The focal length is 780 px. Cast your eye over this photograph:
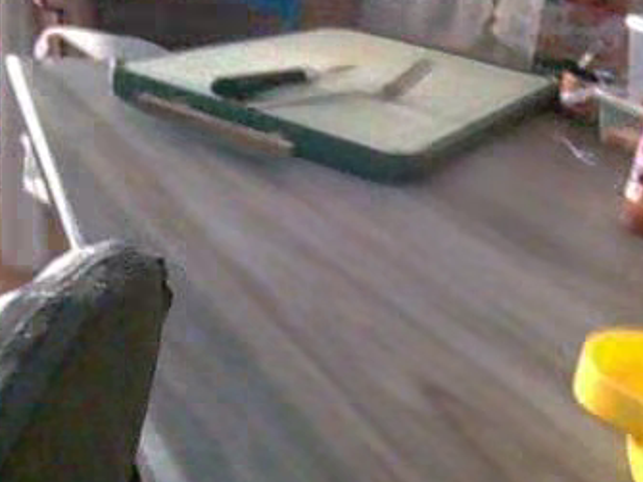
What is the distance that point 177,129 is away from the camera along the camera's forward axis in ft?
1.891

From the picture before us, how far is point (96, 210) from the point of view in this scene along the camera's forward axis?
43.8 centimetres

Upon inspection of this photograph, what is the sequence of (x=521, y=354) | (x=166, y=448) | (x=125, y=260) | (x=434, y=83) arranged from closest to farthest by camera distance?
(x=125, y=260), (x=166, y=448), (x=521, y=354), (x=434, y=83)

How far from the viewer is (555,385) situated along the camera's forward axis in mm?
332

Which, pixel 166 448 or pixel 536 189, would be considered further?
pixel 536 189

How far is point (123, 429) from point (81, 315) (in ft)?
0.058

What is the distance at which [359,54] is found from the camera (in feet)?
2.617

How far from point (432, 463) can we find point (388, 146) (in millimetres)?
304

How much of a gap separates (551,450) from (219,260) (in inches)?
7.44

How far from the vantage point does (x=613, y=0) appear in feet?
2.667

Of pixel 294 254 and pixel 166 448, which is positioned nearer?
pixel 166 448

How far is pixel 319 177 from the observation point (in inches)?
20.74

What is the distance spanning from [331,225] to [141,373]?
36.4cm

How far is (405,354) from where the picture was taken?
1.116 feet

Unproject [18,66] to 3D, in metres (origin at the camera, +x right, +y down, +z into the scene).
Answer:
(-0.258, -0.149, 0.683)

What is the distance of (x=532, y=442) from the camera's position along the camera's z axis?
0.966 feet

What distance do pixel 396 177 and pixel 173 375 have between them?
0.271 meters

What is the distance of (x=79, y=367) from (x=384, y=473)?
212 millimetres

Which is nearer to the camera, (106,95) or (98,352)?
(98,352)

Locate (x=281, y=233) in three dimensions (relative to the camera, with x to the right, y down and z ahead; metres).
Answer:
(-0.022, -0.004, 0.437)

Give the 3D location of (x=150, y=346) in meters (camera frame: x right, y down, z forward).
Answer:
(-0.021, 0.013, 0.100)

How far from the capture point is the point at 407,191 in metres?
0.525

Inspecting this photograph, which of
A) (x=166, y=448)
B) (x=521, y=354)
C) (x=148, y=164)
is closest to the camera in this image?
(x=166, y=448)
